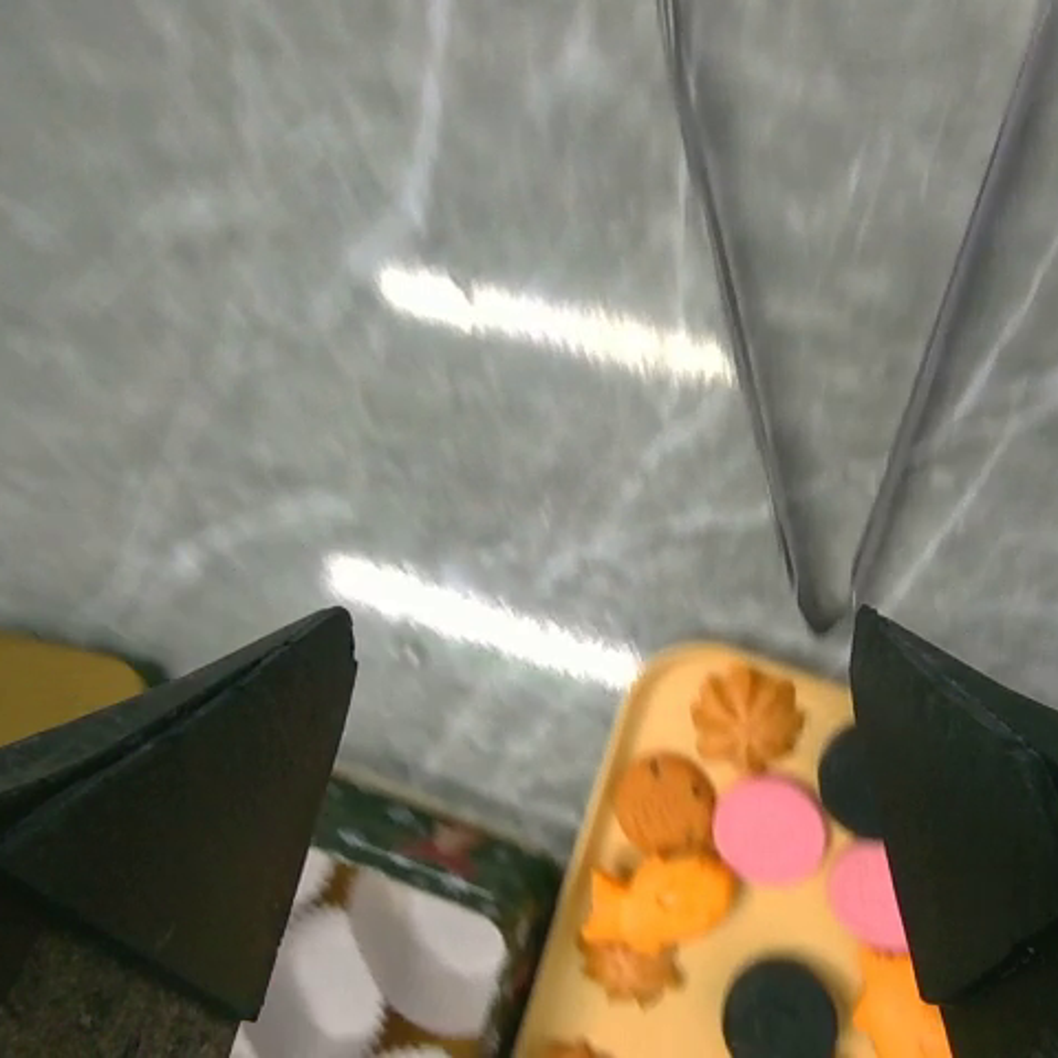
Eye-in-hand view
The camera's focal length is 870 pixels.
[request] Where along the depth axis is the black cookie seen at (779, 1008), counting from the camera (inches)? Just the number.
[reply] 13
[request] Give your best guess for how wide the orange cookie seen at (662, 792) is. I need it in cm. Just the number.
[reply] 4
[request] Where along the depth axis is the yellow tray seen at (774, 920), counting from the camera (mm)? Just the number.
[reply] 347
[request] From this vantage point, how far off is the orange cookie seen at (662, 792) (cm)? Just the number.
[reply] 35
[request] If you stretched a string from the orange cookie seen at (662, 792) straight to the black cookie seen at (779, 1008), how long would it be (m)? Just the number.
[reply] 0.10
